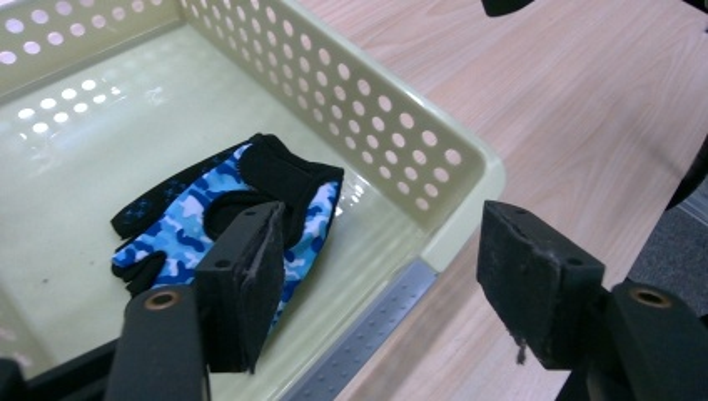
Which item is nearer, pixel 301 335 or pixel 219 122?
pixel 301 335

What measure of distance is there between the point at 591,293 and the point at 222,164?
0.19m

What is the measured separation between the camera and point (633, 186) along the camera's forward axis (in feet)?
0.89

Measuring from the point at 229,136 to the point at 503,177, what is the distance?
0.586 feet

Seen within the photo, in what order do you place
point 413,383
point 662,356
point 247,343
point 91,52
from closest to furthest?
point 662,356, point 247,343, point 413,383, point 91,52

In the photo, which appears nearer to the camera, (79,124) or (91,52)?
(79,124)

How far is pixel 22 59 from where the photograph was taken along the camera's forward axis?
237 mm

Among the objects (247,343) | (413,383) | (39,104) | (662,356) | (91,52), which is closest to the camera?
(662,356)

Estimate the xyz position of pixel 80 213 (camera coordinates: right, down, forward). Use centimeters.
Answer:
(-16.0, 0.7, 21.1)

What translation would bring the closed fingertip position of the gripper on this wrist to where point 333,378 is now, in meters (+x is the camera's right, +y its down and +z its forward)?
(-0.016, 0.048, 0.000)

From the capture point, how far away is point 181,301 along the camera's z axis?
6.7 cm

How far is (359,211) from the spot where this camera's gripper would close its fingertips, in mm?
120

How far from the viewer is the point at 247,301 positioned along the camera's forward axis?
0.239 ft

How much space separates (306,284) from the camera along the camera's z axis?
0.21 metres

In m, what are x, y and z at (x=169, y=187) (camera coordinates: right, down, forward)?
(-0.107, -0.007, 0.210)

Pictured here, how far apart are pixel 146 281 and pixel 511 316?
0.552ft

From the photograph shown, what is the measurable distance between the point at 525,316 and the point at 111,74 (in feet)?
0.99

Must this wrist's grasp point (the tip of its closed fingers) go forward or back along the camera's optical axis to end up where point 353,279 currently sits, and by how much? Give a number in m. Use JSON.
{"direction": "forward", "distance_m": 0.098}

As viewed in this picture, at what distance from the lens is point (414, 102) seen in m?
0.18

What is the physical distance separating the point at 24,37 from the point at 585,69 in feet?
1.43

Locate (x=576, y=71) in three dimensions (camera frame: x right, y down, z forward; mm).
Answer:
(203, -118, 327)

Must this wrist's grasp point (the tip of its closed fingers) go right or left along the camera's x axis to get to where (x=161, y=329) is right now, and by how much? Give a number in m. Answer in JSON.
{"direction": "left", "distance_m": 0.042}

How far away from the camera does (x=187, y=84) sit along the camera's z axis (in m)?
0.27

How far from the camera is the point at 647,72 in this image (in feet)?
1.11

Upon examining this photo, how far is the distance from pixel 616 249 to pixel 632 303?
22.5cm

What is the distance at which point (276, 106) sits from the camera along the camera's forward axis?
265 millimetres
